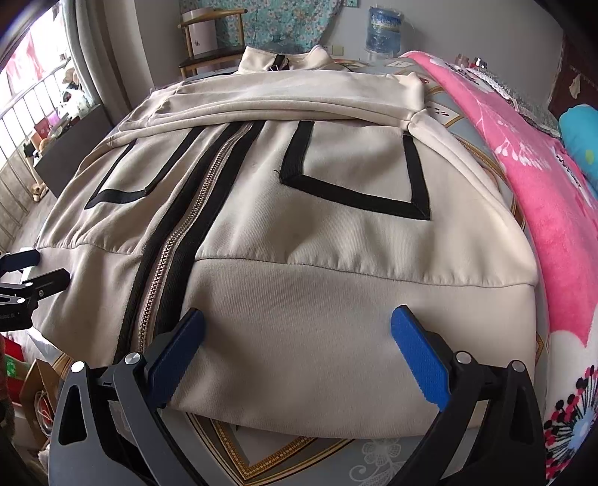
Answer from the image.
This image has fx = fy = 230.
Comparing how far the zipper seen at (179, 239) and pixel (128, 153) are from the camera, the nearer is the zipper seen at (179, 239).
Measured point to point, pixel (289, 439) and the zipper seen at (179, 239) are 133 millimeters apart.
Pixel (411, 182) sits 167 millimeters from the camera.
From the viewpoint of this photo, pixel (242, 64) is 346 millimeters away.
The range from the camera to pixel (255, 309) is 110 millimeters.
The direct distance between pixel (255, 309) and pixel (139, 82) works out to 1870 millimeters.
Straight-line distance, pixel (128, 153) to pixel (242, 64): 301 millimeters.
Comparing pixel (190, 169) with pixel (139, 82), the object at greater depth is pixel (139, 82).
